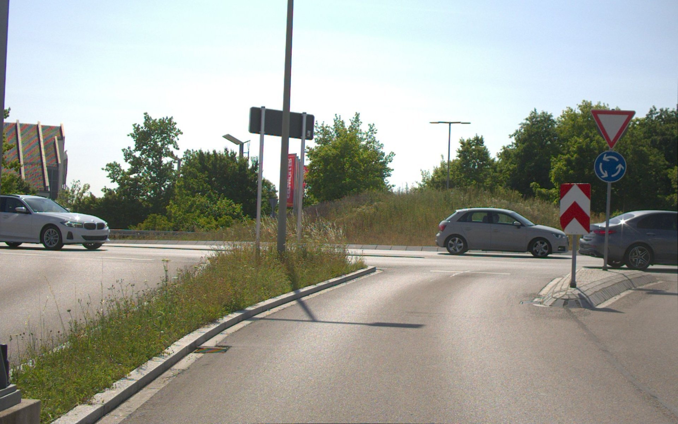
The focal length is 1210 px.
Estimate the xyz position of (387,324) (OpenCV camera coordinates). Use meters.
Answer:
(0.59, 1.37, 14.23)

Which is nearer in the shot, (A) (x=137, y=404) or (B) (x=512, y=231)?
(A) (x=137, y=404)

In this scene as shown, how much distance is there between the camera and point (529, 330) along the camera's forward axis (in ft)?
45.3

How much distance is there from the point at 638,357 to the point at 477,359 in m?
1.61

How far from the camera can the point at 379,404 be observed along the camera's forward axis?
869 centimetres

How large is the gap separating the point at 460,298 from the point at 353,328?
4.75 m

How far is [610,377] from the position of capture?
10.2 meters

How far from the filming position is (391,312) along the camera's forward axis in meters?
15.5

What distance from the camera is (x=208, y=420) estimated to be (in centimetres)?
800

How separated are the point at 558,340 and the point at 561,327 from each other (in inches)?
52.6

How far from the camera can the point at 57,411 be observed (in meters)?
7.66

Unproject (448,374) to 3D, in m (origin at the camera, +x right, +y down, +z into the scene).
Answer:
(0.95, 1.40, 10.24)

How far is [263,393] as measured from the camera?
916 centimetres

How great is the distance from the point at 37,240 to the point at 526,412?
25322 millimetres

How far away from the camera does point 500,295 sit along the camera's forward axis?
1841 cm

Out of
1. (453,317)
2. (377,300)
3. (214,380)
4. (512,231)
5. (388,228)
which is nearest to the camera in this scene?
(214,380)

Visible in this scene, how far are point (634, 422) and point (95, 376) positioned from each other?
3.77 meters

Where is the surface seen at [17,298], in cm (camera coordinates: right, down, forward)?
(-431, 122, 1636)

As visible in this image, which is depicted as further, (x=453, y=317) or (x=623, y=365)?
(x=453, y=317)

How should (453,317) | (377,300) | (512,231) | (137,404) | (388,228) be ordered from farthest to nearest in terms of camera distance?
(388,228) → (512,231) → (377,300) → (453,317) → (137,404)

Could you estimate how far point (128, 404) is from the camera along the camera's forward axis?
849cm

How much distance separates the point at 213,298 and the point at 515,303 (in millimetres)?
5586

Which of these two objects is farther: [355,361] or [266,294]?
[266,294]
